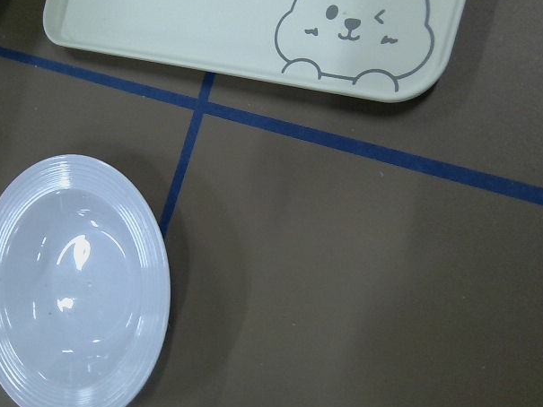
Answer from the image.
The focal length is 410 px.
Compare the depth of the surface at (512, 360) and the surface at (322, 64). Which is farther?
1) the surface at (322, 64)
2) the surface at (512, 360)
1

Looking at this photo, what's the depth of the surface at (273, 325)?
1) 438mm
2) 630mm
3) 305mm
3

Checking: how far is the surface at (322, 64) from the surface at (402, 222)?
1) 278mm
2) 127mm
2

Between the surface at (38, 264) and the surface at (343, 292), how far is it?
1) 281mm
2) 433mm
1

Which is the closer of the two, the surface at (38, 264) or the surface at (404, 124)?
1) the surface at (38, 264)
2) the surface at (404, 124)
2

